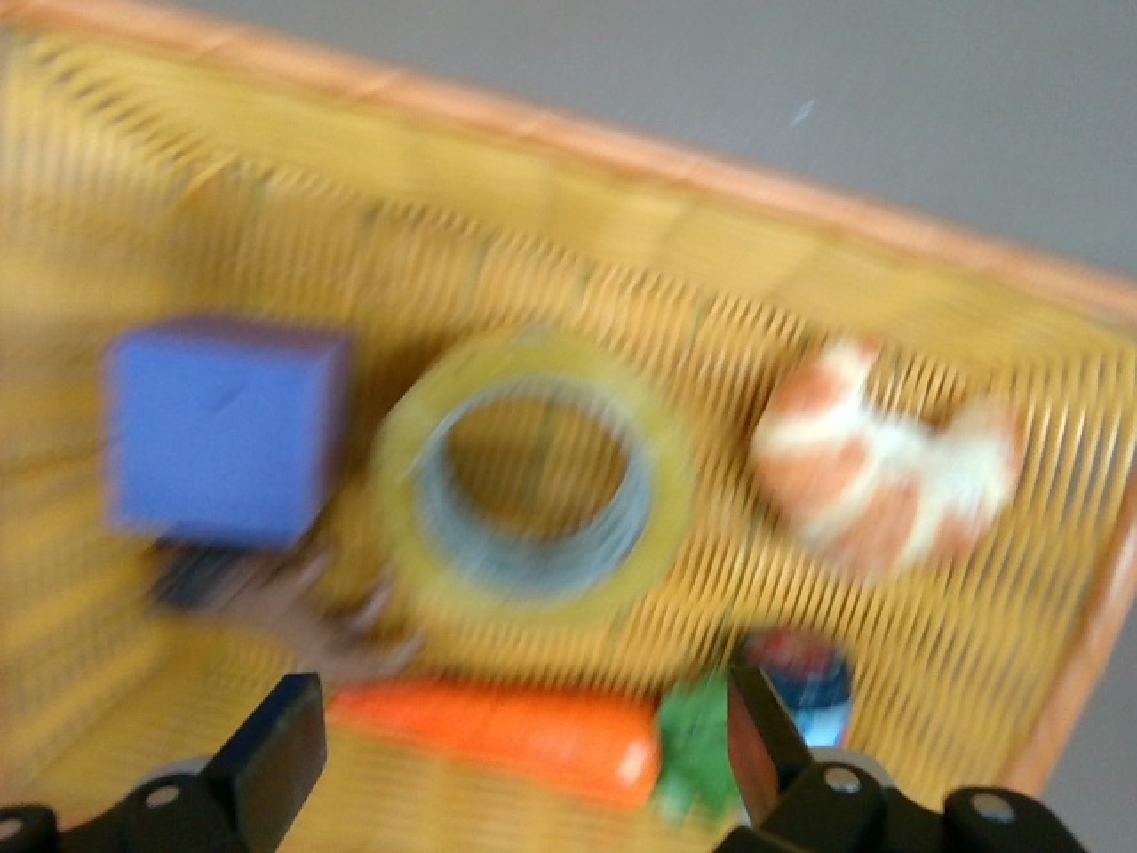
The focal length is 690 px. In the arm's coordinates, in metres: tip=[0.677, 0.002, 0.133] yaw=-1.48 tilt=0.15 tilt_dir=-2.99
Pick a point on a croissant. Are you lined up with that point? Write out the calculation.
Croissant: pixel (882, 493)
Spot straight below the gripper: (540, 493)
Offset right in the image ≈ 0.122 m
Offset up in the image ≈ 0.015 m
Image right, in the arm's axes = (cos(yaw), sin(yaw)) = (cos(-1.48), sin(-1.48)) = (0.091, -0.996)
Image up, in the arm's axes = (-sin(yaw), cos(yaw)) = (0.996, 0.091)
Move = offset right × image right + offset up × image up = 0.122 × (0.091, -0.996) + 0.015 × (0.996, 0.091) = (0.026, -0.120) m
New position = tip + move = (0.677, 0.002) + (0.026, -0.120) = (0.703, -0.118) m
Distance to move = √(0.026² + (-0.120)²) = 0.123 m
Lined up (within 0.02 m)? 0.123 ≥ 0.02, so no
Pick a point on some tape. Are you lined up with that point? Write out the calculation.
Tape: pixel (459, 564)
Spot straight below the gripper: (540, 493)
Offset right in the image ≈ -0.028 m
Offset up in the image ≈ -0.010 m
Image right, in the arm's axes = (cos(yaw), sin(yaw)) = (cos(-1.48), sin(-1.48)) = (0.091, -0.996)
Image up, in the arm's axes = (-sin(yaw), cos(yaw)) = (0.996, 0.091)
Move = offset right × image right + offset up × image up = -0.028 × (0.091, -0.996) + (-0.010) × (0.996, 0.091) = (-0.013, 0.027) m
New position = tip + move = (0.677, 0.002) + (-0.013, 0.027) = (0.664, 0.029) m
Distance to move = √((-0.013)² + 0.027²) = 0.030 m
Lined up (within 0.02 m)? 0.030 ≥ 0.02, so no
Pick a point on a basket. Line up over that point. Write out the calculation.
Basket: pixel (196, 164)
Spot straight below the gripper: (540, 493)
Offset right in the image ≈ -0.119 m
Offset up in the image ≈ 0.129 m
Image right, in the arm's axes = (cos(yaw), sin(yaw)) = (cos(-1.48), sin(-1.48)) = (0.091, -0.996)
Image up, in the arm's axes = (-sin(yaw), cos(yaw)) = (0.996, 0.091)
Move = offset right × image right + offset up × image up = -0.119 × (0.091, -0.996) + 0.129 × (0.996, 0.091) = (0.118, 0.130) m
New position = tip + move = (0.677, 0.002) + (0.118, 0.130) = (0.795, 0.132) m
Distance to move = √(0.118² + 0.130²) = 0.176 m
Lined up before the move (within 0.02 m)? 0.176 ≥ 0.02, so no
